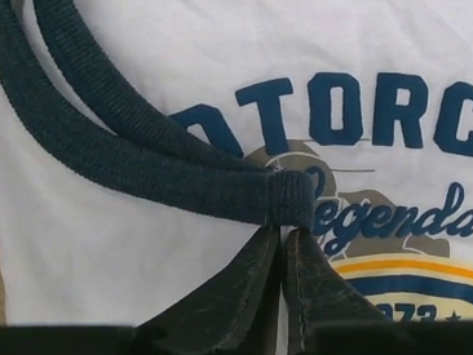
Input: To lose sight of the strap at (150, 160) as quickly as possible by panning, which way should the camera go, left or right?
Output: right
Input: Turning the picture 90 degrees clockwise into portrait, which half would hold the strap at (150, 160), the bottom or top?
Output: top
